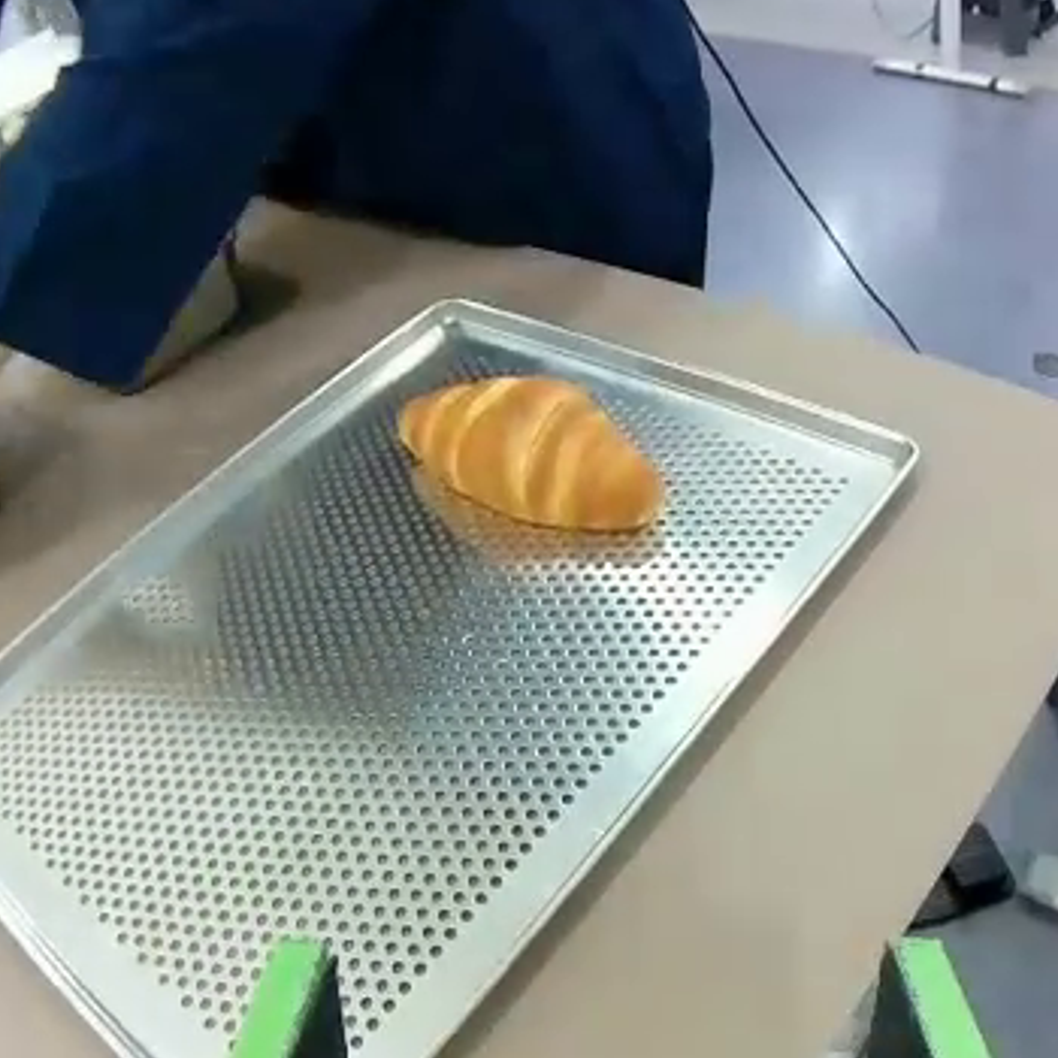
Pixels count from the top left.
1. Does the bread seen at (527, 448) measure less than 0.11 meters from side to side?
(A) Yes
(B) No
A
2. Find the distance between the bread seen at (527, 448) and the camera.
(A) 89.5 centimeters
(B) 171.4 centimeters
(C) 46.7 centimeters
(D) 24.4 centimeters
C
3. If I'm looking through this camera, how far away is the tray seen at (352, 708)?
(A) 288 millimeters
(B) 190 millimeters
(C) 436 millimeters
C
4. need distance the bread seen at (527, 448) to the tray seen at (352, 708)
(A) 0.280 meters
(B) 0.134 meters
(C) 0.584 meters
B
